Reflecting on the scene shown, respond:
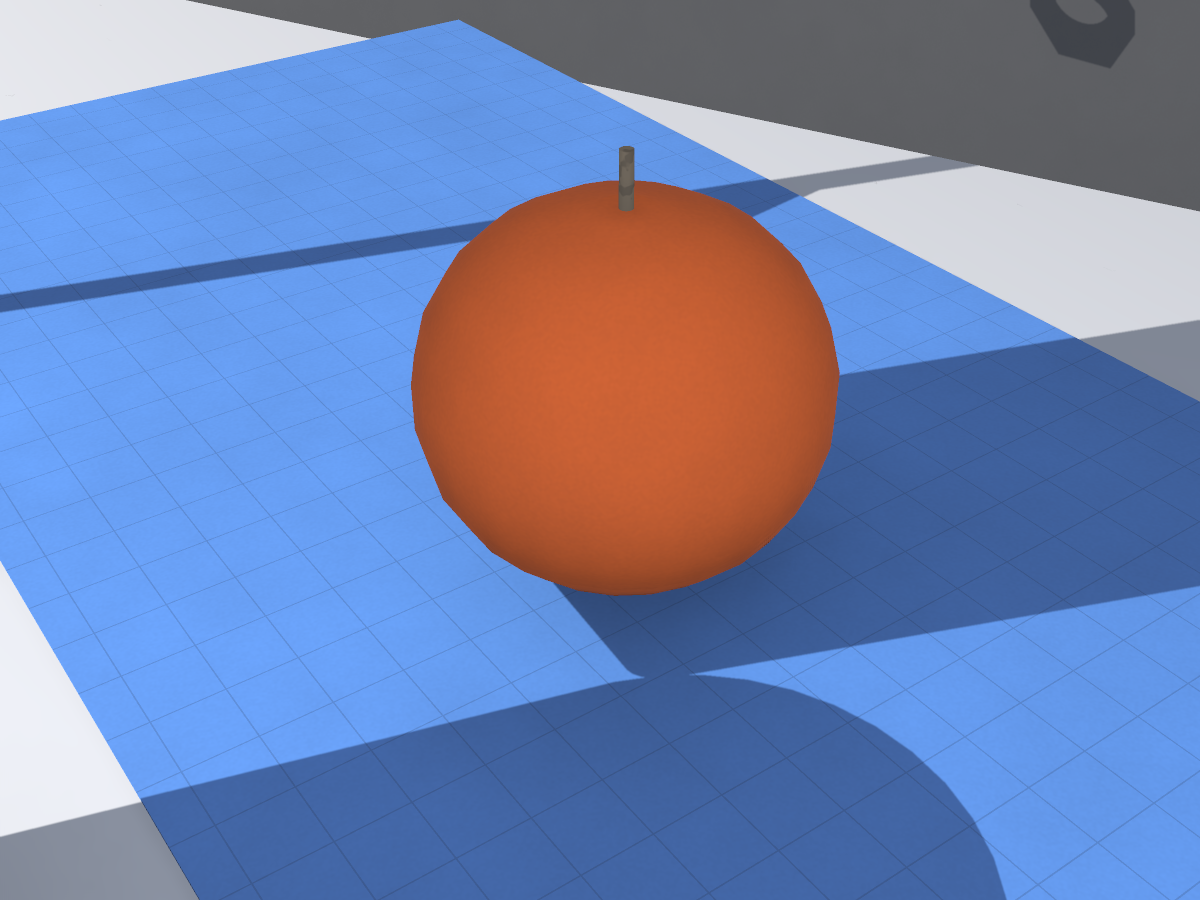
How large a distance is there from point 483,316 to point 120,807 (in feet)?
0.307

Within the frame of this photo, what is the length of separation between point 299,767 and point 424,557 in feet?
0.178

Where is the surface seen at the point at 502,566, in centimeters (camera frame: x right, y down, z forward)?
(-1.8, 2.2, 26.8)

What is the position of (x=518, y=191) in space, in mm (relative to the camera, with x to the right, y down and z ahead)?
(-23, -72, 403)

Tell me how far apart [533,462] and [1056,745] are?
0.095m

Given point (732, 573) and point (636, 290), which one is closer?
point (636, 290)

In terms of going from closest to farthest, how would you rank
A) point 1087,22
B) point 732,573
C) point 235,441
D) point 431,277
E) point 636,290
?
point 636,290 < point 732,573 < point 235,441 < point 431,277 < point 1087,22

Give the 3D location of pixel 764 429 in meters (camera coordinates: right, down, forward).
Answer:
(0.026, -0.003, 0.226)

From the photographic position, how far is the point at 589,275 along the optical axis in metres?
0.224

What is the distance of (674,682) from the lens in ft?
0.798

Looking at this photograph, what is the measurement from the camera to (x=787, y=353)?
229mm

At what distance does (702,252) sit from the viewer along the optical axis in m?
0.228

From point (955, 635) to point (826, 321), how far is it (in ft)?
0.195

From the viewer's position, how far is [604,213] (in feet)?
0.768

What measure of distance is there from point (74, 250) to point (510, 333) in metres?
0.196

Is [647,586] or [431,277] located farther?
[431,277]

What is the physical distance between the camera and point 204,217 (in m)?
0.390

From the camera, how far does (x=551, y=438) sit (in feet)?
0.726

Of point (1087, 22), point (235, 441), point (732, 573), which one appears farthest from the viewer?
point (1087, 22)

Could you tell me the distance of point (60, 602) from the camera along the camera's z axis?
10.25 inches

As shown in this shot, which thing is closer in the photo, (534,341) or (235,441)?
(534,341)

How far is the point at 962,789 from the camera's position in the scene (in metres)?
0.224
